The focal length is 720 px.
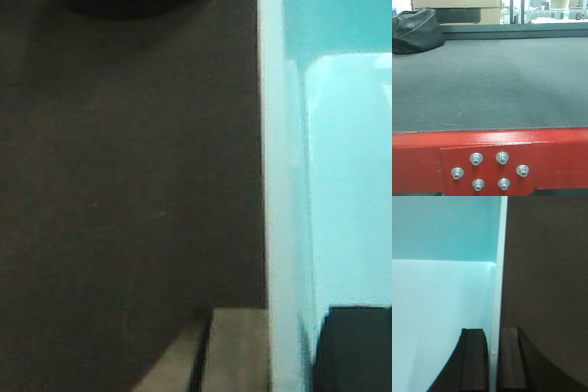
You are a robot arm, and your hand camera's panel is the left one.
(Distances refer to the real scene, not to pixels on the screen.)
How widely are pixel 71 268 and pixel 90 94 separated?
0.562 ft

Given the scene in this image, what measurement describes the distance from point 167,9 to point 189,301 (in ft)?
1.023

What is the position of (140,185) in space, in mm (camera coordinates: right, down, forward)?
(-43, -9, 568)

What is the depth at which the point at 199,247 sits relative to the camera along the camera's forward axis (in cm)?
52.4

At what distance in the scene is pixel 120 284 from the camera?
0.522 metres

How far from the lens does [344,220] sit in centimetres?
21.2

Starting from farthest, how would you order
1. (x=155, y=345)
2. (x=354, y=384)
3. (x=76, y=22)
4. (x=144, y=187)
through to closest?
(x=76, y=22) → (x=144, y=187) → (x=155, y=345) → (x=354, y=384)

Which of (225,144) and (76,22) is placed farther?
(76,22)

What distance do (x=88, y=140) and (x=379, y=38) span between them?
414 mm

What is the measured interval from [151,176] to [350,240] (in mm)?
370

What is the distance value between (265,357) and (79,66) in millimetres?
594

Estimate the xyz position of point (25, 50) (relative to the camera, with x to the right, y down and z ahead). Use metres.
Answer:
(-0.131, -0.114, 0.578)

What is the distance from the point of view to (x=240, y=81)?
627 mm

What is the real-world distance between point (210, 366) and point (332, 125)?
0.472 feet

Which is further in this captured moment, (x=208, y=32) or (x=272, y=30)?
(x=208, y=32)

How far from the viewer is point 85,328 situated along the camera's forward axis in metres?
0.507

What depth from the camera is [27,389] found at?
46.8cm

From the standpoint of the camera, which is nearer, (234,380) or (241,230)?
(234,380)

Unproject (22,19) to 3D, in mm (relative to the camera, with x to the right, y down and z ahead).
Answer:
(-138, -142, 594)

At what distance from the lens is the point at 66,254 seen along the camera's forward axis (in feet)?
1.811

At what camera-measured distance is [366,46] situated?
0.228 meters

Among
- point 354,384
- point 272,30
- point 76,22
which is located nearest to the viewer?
point 354,384

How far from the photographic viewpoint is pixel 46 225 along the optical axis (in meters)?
0.569
